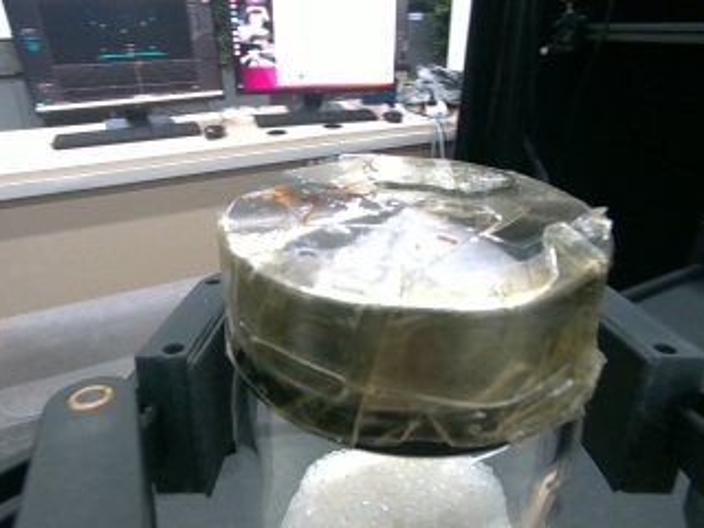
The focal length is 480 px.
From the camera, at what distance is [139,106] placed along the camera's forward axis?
5.333 feet

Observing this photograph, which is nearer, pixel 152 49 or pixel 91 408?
pixel 91 408

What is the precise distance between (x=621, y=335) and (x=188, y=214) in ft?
4.762

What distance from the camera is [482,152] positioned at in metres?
1.251

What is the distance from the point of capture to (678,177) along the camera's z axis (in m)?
1.023

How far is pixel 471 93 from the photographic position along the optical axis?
1.159 metres

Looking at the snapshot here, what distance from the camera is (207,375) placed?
0.254 ft

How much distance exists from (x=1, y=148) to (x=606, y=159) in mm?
1672

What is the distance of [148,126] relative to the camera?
1552 millimetres

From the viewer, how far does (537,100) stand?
3.975 ft

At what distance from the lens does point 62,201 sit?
125.3 cm

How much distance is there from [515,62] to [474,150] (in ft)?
0.767

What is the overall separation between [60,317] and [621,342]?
2062 mm

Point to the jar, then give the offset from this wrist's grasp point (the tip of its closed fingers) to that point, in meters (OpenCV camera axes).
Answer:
(405, 298), offset (-0.004, -0.004, -0.061)

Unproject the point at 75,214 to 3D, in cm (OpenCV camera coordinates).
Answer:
(-74.2, -13.3, 128.2)

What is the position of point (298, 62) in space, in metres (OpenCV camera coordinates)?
(-0.191, -0.713, 1.693)

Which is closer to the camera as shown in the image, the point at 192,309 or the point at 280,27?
the point at 192,309

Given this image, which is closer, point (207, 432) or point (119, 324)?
point (207, 432)
